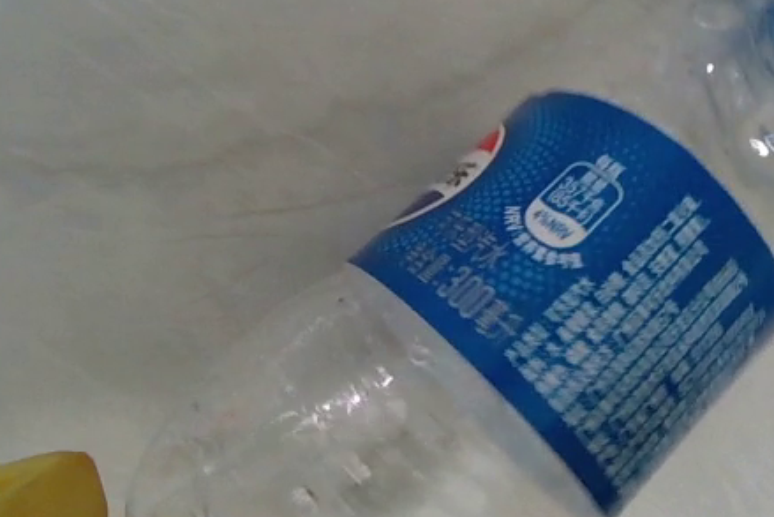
dist the label @ column 580, row 260 to the blue-capped bottle @ column 424, row 436, in cm?
Answer: 3.0
Please work out how wide the label @ column 580, row 260 is. Measure in cm.
Answer: 4.8
Tell me how far into the scene the blue-capped bottle @ column 424, row 436 sits, measured from the camera. Measure in cm.
Answer: 8.8
